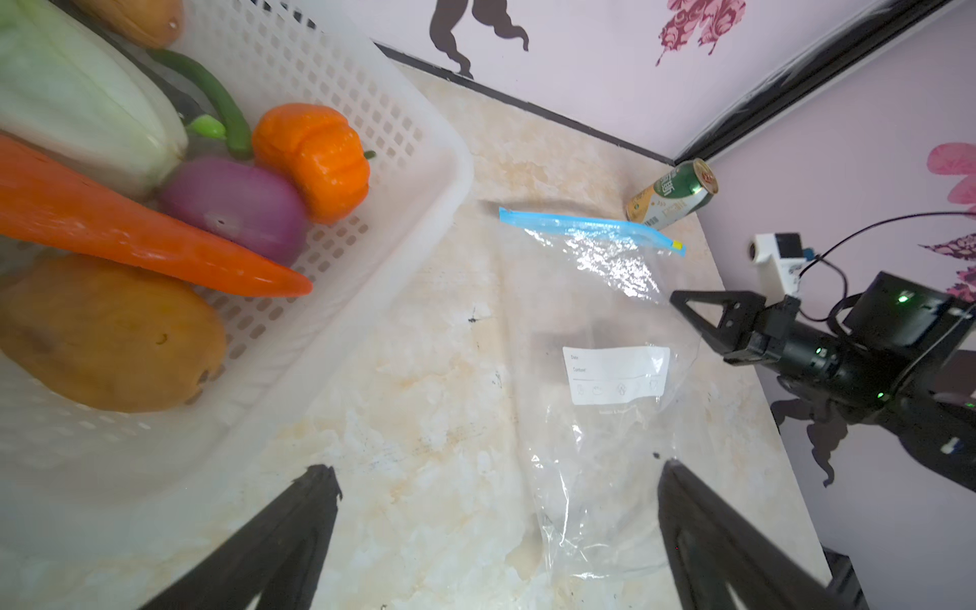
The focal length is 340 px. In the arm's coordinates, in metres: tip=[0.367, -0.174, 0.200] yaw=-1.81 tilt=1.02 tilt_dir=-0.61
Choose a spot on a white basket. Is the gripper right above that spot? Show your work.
White basket: pixel (107, 479)
Spot straight below the gripper: (354, 476)
Offset right in the picture ≈ -0.104 m
Offset up in the picture ≈ 0.001 m
Picture right, in the arm's axes = (cos(yaw), sin(yaw)) = (cos(-1.81), sin(-1.81)) = (-0.237, -0.972)
Picture up, in the arm's axes = (-sin(yaw), cos(yaw)) = (0.972, -0.237)
Move = offset right × picture right + offset up × picture up = -0.104 × (-0.237, -0.972) + 0.001 × (0.972, -0.237) = (0.026, 0.101) m
Target = tip + move = (0.367, -0.174) + (0.026, 0.101) = (0.393, -0.073) m
Distance to move = √(0.026² + 0.101²) = 0.104 m
Lined up (within 0.02 m)? 0.104 ≥ 0.02, so no
